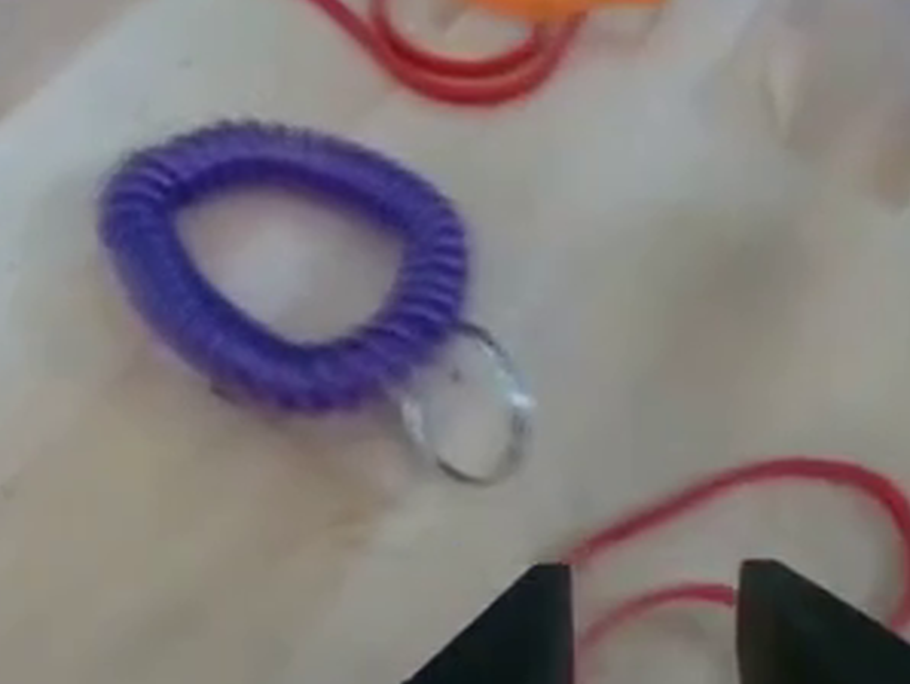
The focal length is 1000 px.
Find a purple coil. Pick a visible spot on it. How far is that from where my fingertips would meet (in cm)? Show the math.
Where the fingertips would meet: at (677, 622), depth ≈ 10.9 cm
Purple coil: at (331, 377), depth ≈ 13.4 cm
Ahead = object depth − fingertip depth = 13.4 − 10.9 = 2.5 cm
Right of the fingertips ≈ -4.4 cm
Down from the fingertips ≈ -2.9 cm
Distance = √(ahead² + right² + down²) = √(2.5² + (-4.4)² + (-2.9)²) = 5.8 cm
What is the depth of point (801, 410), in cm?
15.5
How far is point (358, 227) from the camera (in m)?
0.16
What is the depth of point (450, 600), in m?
0.14
